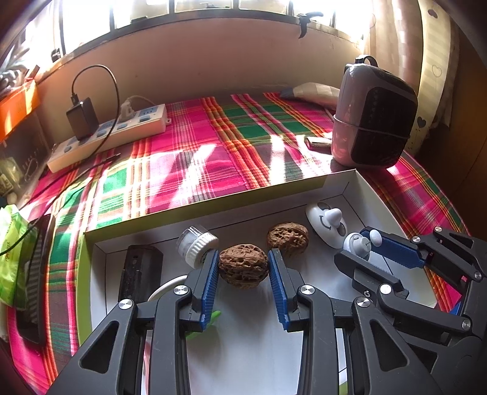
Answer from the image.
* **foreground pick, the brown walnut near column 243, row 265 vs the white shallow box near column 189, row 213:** the brown walnut
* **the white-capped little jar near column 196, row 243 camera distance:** 0.11 meters
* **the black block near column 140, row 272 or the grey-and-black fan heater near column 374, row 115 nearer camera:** the black block
